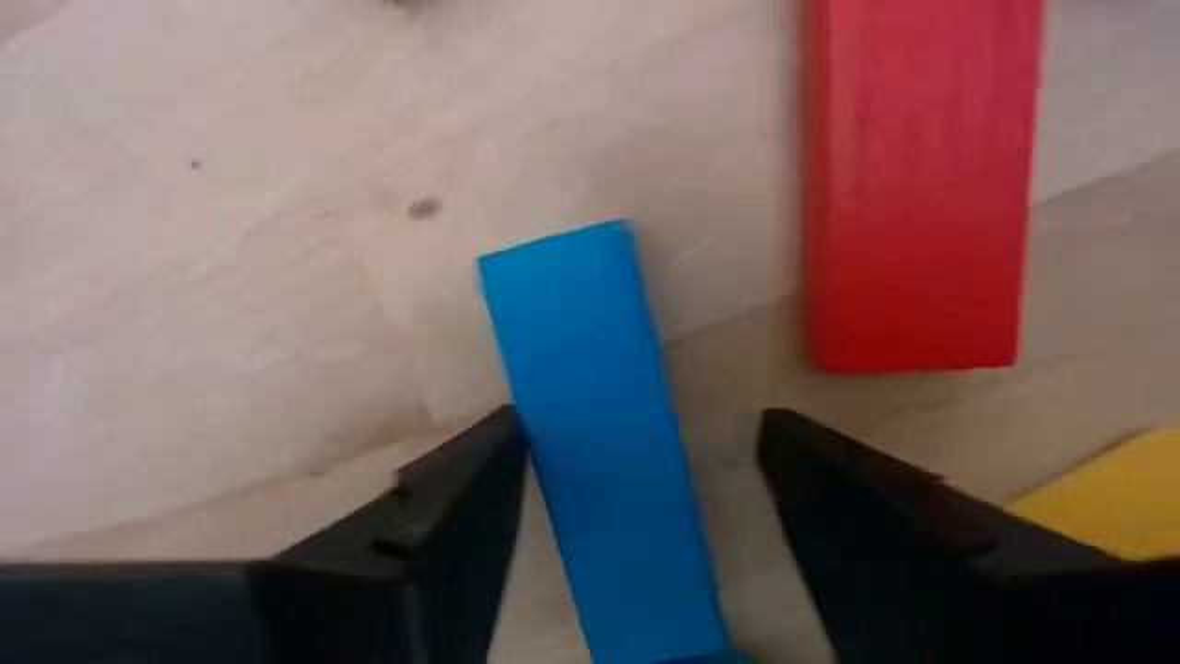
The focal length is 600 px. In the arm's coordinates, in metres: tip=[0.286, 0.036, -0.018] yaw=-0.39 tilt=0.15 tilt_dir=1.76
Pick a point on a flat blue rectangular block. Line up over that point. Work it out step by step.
Flat blue rectangular block: pixel (603, 443)
Going straight down, the gripper lands at: (650, 441)
Gap right in the picture ~ -0.007 m
Gap up in the picture ~ 0.009 m
Picture right, in the arm's axes = (cos(yaw), sin(yaw)) = (cos(-0.39), sin(-0.39)) = (0.925, -0.380)
Picture up, in the arm's axes = (-sin(yaw), cos(yaw)) = (0.380, 0.925)
Move = gap right * picture right + gap up * picture up = -0.007 * (0.925, -0.380) + 0.009 * (0.380, 0.925) = (-0.003, 0.011) m
Goal = tip + move = (0.286, 0.036) + (-0.003, 0.011) = (0.283, 0.047) m
Distance to move = sqrt((-0.003)**2 + 0.011**2) = 0.011 m
Lined up to begin with (within 0.02 m)? 0.011 < 0.02, so yes
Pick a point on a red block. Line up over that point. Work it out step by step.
Red block: pixel (915, 176)
Going straight down, the gripper lands at: (650, 441)
Gap right in the picture ~ 0.033 m
Gap up in the picture ~ 0.047 m
Picture right, in the arm's axes = (cos(yaw), sin(yaw)) = (cos(-0.39), sin(-0.39)) = (0.925, -0.380)
Picture up, in the arm's axes = (-sin(yaw), cos(yaw)) = (0.380, 0.925)
Move = gap right * picture right + gap up * picture up = 0.033 * (0.925, -0.380) + 0.047 * (0.380, 0.925) = (0.048, 0.031) m
Goal = tip + move = (0.286, 0.036) + (0.048, 0.031) = (0.334, 0.067) m
Distance to move = sqrt(0.048**2 + 0.031**2) = 0.057 m
Lined up to begin with (within 0.02 m)? 0.057 >= 0.02, so no
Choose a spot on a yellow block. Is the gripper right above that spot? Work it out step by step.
Yellow block: pixel (1107, 517)
Going straight down, the gripper lands at: (650, 441)
Gap right in the picture ~ 0.071 m
Gap up in the picture ~ -0.004 m
Picture right, in the arm's axes = (cos(yaw), sin(yaw)) = (cos(-0.39), sin(-0.39)) = (0.925, -0.380)
Picture up, in the arm's axes = (-sin(yaw), cos(yaw)) = (0.380, 0.925)
Move = gap right * picture right + gap up * picture up = 0.071 * (0.925, -0.380) + (-0.004) * (0.380, 0.925) = (0.064, -0.031) m
Goal = tip + move = (0.286, 0.036) + (0.064, -0.031) = (0.350, 0.005) m
Distance to move = sqrt(0.064**2 + (-0.031)**2) = 0.071 m
Lined up (within 0.02 m)? 0.071 >= 0.02, so no
